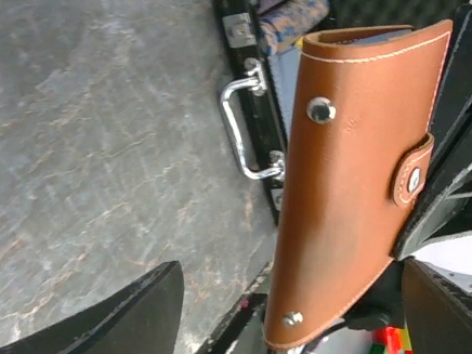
Question: In a depth map coloured red for near and blue for far, would the metal handle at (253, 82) be redder than the metal stud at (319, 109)?
Answer: no

Question: Is there more horizontal room between the metal stud and the right edge of the photo than between it and the left edge?
Answer: no

